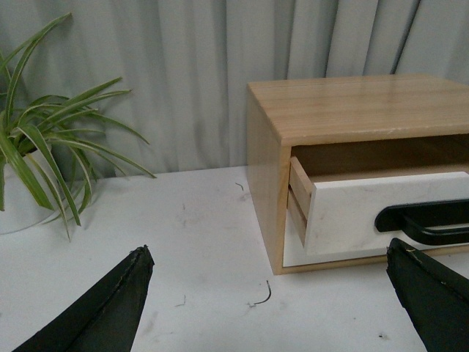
Is the drawer at (352, 213) left or right of the robot hand? -> right
Is the small curled scrap at (270, 294) left or right of the robot hand? -> right
Determine the axial distance between the fingertips and the drawer at (352, 213). (Unit: millimeters) Leave out the unit. -> 128
How far in front of the end effector tip, along its axis, is the small curled scrap at (270, 294) (millimeters)? Leave out the unit. -> 175
